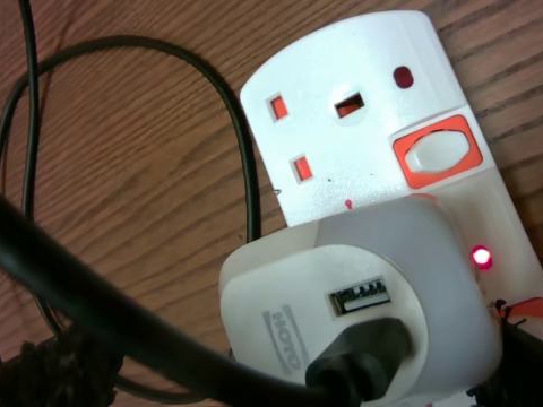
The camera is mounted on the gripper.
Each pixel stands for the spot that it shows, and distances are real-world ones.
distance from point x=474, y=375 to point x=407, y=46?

8.6 cm

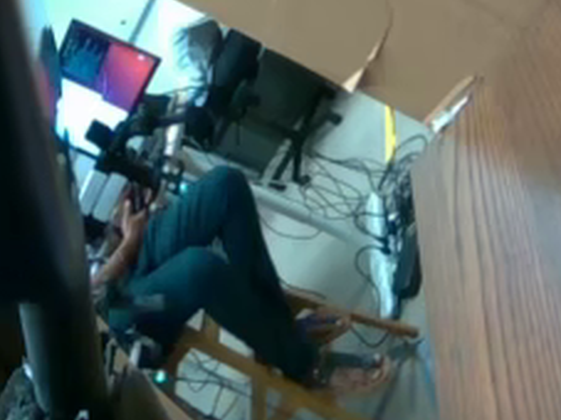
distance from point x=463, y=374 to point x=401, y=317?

217.0 cm

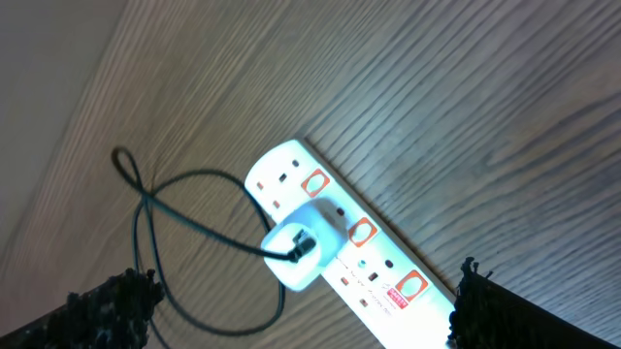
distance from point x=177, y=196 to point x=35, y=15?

22.4 cm

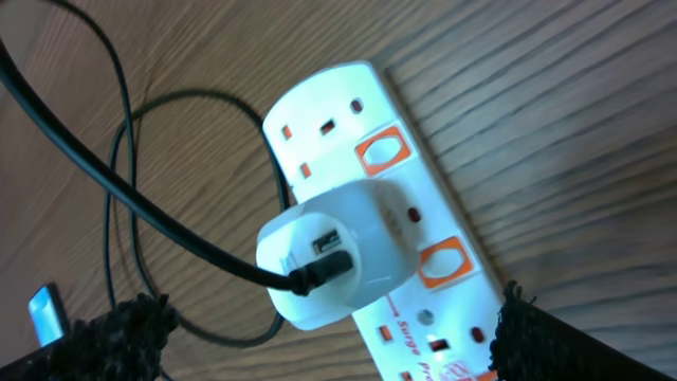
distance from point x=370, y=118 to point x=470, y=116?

4.5 cm

